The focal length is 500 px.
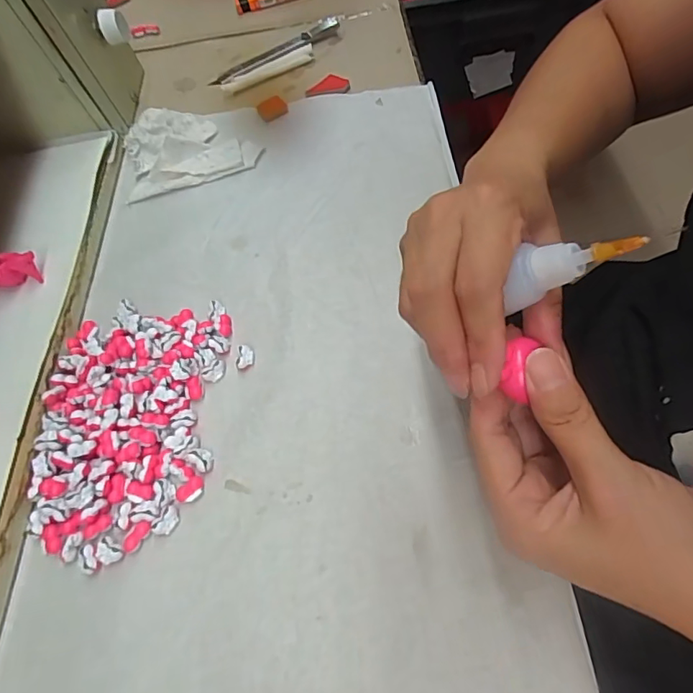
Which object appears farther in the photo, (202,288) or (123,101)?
(123,101)

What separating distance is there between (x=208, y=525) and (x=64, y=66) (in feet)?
1.070

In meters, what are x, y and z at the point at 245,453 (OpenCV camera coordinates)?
(-0.053, 0.056, 0.288)

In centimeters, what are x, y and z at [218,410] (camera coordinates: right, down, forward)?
(-7.2, 3.4, 30.3)

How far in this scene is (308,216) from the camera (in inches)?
13.99

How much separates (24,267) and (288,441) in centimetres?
20.7

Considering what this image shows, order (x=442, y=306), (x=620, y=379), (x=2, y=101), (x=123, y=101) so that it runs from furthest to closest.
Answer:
(x=123, y=101) > (x=2, y=101) > (x=620, y=379) > (x=442, y=306)

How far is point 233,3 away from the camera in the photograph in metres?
0.490

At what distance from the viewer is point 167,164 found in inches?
15.44

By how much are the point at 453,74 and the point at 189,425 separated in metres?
0.637

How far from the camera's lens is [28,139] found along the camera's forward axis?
40.3 centimetres

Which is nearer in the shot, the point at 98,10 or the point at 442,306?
the point at 442,306

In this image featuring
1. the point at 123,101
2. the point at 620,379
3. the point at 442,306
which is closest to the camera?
the point at 442,306

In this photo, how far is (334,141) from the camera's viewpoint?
1.275 feet

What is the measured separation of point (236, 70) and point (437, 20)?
0.312m

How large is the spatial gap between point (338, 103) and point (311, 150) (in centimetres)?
5.6

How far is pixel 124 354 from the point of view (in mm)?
319

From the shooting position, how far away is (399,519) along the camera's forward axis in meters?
0.259

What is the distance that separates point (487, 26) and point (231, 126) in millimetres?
421

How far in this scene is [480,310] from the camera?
7.04 inches

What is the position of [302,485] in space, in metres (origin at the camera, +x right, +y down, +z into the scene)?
(-0.022, 0.071, 0.277)

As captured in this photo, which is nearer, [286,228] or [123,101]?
[286,228]

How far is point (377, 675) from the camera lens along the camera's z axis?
0.755 feet
